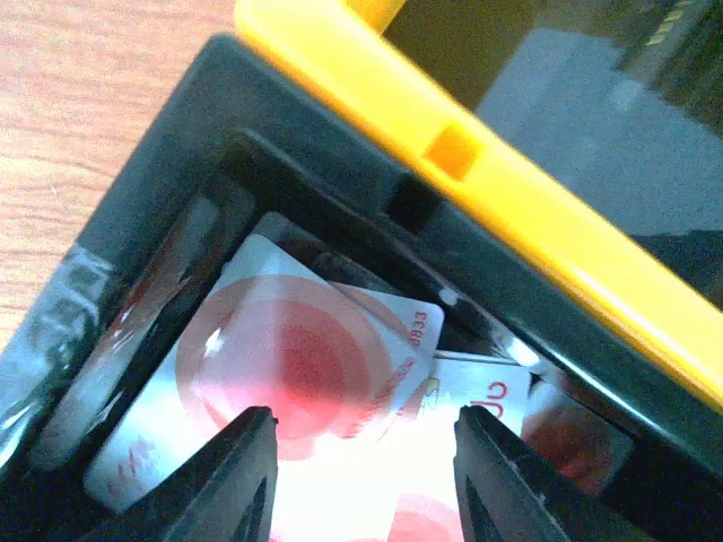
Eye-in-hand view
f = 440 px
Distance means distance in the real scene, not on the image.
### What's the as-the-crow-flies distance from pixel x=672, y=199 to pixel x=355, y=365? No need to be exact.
about 0.11 m

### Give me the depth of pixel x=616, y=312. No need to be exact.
about 0.07 m

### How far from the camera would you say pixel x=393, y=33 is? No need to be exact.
about 0.12 m

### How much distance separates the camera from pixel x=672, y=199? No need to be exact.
about 0.13 m

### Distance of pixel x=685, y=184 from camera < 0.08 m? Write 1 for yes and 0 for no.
0

